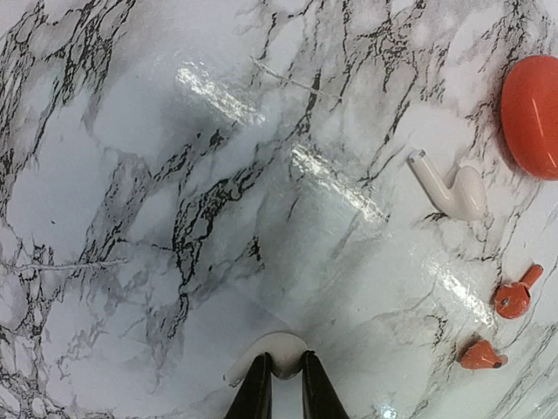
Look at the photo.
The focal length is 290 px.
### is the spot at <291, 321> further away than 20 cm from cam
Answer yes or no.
no

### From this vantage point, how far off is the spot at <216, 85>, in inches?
About 3.2 in from the camera.

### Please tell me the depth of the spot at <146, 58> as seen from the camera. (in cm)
7.7 cm from the camera.

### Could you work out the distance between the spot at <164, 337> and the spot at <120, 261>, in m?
It's about 0.033 m.

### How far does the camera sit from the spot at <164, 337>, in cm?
Somewhere near 9.8 cm.

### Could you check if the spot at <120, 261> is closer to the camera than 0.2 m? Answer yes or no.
yes

